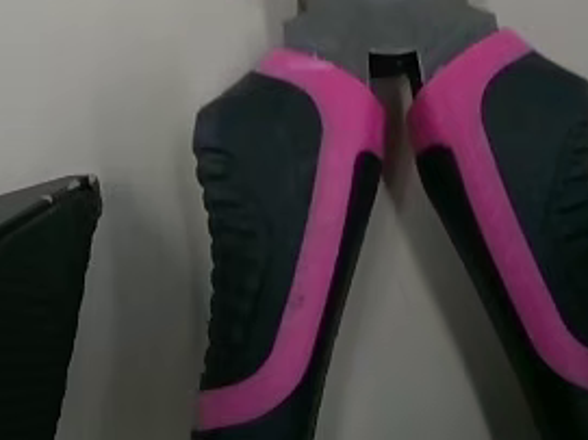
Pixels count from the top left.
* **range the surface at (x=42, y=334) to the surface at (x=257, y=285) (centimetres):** 2.3
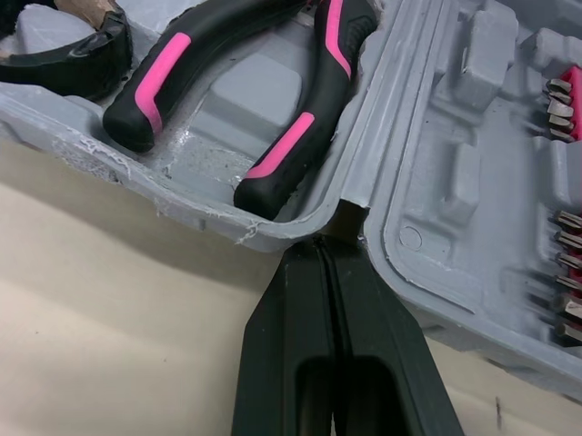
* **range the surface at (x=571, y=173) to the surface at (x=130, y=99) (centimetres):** 14.0
